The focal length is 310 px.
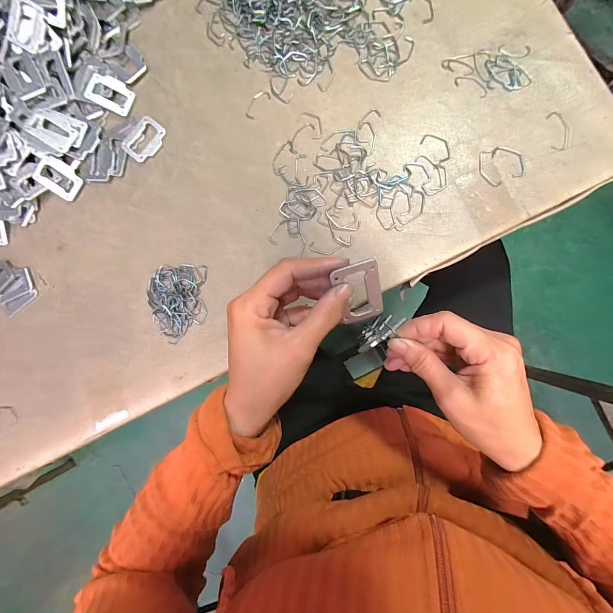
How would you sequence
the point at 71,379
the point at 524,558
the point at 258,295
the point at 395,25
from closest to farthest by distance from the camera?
1. the point at 258,295
2. the point at 524,558
3. the point at 395,25
4. the point at 71,379

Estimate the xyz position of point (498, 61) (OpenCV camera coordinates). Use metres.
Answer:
(0.212, -0.270, 0.341)

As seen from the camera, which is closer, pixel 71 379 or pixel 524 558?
pixel 524 558

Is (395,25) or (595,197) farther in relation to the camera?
(595,197)

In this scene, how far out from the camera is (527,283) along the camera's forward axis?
1.14 metres

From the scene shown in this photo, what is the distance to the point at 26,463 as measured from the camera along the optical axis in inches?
15.45

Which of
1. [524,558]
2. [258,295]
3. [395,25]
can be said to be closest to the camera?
[258,295]

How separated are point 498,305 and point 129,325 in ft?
1.69

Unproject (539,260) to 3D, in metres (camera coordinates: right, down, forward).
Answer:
(0.844, -0.167, 1.119)

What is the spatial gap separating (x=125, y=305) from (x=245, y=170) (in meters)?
0.22

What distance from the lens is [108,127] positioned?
15.49 inches

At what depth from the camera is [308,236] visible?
0.36 metres

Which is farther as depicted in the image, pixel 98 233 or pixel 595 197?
pixel 595 197

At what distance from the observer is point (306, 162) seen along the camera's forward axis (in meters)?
0.36

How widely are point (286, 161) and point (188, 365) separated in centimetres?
27.0

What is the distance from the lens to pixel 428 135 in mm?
347

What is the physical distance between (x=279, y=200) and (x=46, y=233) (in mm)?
315

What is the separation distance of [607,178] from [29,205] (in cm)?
67.7

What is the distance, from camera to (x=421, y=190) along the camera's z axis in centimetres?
34.5

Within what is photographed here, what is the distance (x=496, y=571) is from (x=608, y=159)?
1.313 feet

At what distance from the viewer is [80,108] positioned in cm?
39.4

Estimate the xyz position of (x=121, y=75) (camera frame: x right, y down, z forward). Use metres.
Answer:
(-0.234, -0.291, 0.391)

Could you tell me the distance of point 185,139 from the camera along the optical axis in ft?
1.26
